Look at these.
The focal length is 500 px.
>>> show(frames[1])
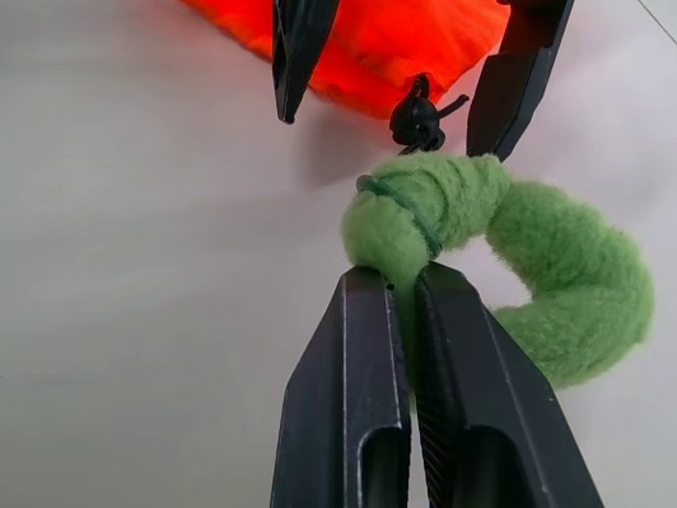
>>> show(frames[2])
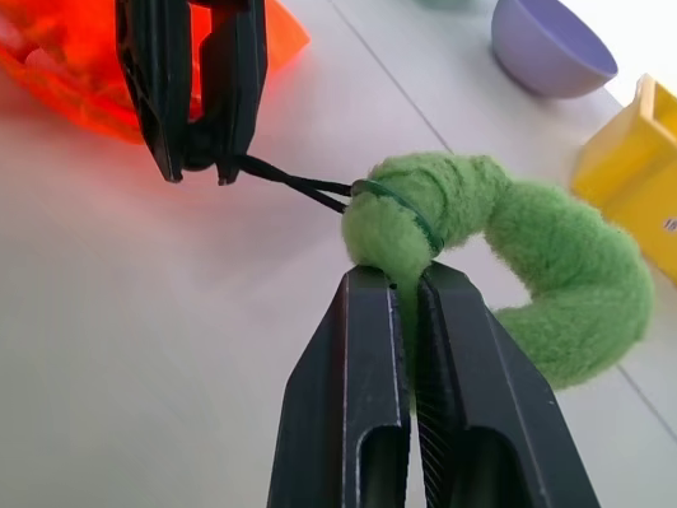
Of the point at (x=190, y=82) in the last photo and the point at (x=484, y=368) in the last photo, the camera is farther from the point at (x=190, y=82) in the last photo.
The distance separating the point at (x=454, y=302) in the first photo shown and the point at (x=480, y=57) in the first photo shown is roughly 167mm.
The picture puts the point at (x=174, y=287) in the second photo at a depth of 187mm.
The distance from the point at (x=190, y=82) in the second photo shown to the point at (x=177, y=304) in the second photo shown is 81mm.
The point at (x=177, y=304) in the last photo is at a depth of 184mm.
